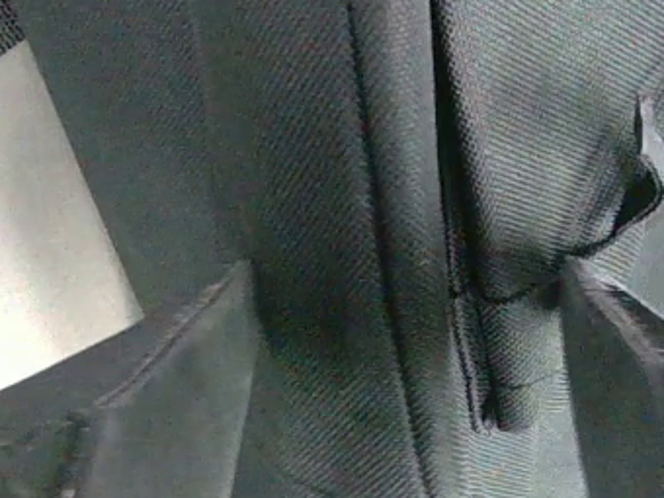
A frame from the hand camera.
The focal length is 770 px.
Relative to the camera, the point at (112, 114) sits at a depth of 6.7 inches.
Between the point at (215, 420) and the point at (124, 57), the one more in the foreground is the point at (215, 420).
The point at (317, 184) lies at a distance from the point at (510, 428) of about 2.9 inches.
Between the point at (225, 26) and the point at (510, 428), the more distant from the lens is the point at (510, 428).
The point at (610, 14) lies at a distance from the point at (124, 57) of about 3.8 inches.
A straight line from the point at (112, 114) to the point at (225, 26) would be 2.3 inches long.
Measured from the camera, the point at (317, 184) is 4.8 inches away.
